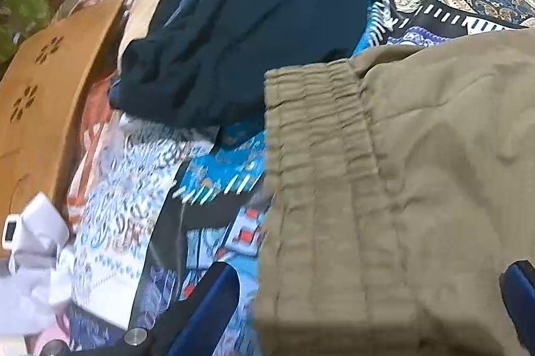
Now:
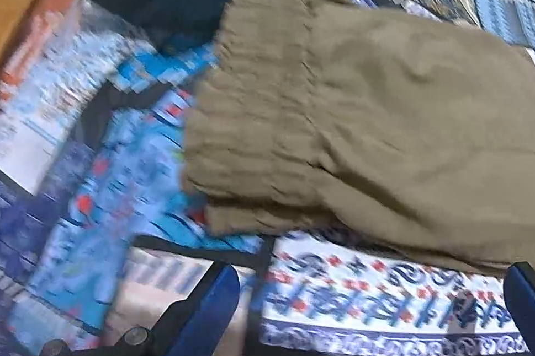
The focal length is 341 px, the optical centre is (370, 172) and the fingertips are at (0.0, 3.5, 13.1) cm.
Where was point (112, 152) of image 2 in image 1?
[197, 278]
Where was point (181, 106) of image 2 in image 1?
[251, 229]
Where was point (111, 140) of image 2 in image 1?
[193, 265]
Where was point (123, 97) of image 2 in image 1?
[192, 214]
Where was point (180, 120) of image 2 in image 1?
[254, 248]
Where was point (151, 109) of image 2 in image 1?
[223, 231]
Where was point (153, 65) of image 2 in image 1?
[214, 168]
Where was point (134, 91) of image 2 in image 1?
[202, 205]
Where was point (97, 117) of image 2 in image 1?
[172, 241]
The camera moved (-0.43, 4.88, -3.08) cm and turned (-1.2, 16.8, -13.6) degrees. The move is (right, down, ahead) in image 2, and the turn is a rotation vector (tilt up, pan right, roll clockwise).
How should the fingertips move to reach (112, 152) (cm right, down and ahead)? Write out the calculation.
In image 1: (197, 278)
Lens distortion: too large to triangulate
Depth by eye: about 19.7 cm
Right of the camera: about -19.0 cm
Down from the camera: about -1.4 cm
Offset = (right, down, depth) - fingertips = (-19.0, -1.4, 19.7) - (0.0, 3.5, 13.1) = (-19.0, -4.9, 6.6) cm
Would closing now pinch that exact spot? no
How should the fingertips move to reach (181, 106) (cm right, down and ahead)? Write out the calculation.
In image 1: (251, 229)
Lens distortion: too large to triangulate
Depth by eye: about 18.4 cm
Right of the camera: about -11.7 cm
Down from the camera: about -4.1 cm
Offset = (right, down, depth) - fingertips = (-11.7, -4.1, 18.4) - (0.0, 3.5, 13.1) = (-11.7, -7.6, 5.3) cm
Would closing now pinch that exact spot? no
